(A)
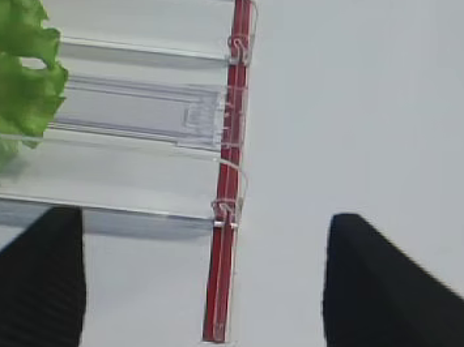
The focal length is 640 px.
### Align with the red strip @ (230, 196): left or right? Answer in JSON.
{"result": "right"}

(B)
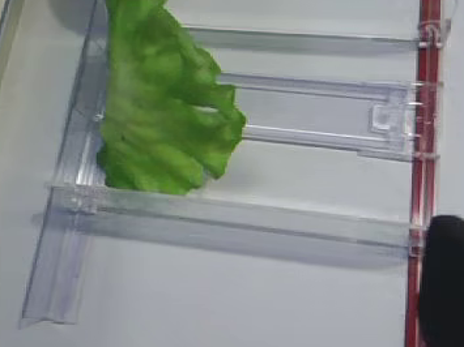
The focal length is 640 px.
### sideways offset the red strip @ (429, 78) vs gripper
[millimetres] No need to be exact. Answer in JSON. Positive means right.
{"right_mm": 110}

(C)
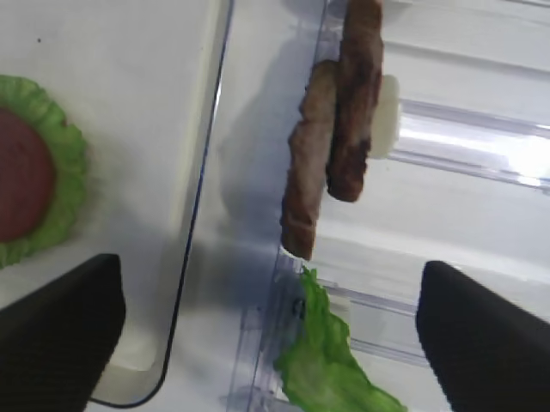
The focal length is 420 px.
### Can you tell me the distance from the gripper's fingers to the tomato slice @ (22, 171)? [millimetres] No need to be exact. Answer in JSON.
{"result_mm": 191}

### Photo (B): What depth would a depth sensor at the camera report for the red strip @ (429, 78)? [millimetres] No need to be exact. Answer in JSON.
{"result_mm": 321}

